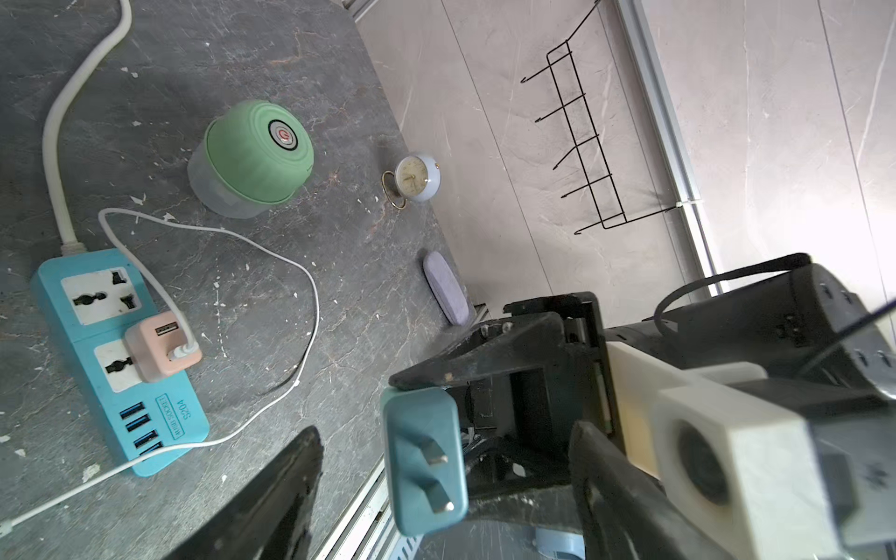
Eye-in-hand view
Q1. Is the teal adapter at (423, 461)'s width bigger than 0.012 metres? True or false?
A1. true

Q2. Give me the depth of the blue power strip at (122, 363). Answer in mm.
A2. Its depth is about 228 millimetres.

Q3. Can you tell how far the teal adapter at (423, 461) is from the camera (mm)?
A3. Roughly 120 millimetres from the viewpoint.

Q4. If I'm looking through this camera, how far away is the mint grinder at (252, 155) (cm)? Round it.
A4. The camera is 28 centimetres from the mint grinder at (252, 155).

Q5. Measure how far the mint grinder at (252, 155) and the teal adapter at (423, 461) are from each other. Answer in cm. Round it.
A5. They're about 28 centimetres apart.

